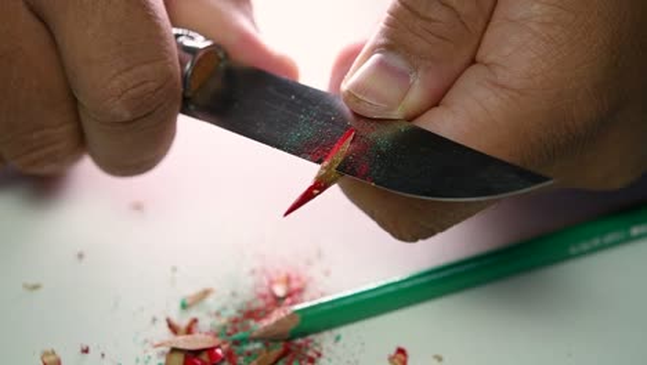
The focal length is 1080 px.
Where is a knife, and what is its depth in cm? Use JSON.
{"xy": [328, 123], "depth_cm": 22.4}
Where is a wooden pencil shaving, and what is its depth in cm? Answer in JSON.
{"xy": [191, 342], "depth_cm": 24.1}
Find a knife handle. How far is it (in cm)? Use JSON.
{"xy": [198, 60], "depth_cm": 24.1}
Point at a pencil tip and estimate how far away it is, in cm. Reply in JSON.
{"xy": [306, 198], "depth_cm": 22.1}
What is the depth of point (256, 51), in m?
0.260
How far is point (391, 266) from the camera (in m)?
0.265
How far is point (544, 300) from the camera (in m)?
0.257
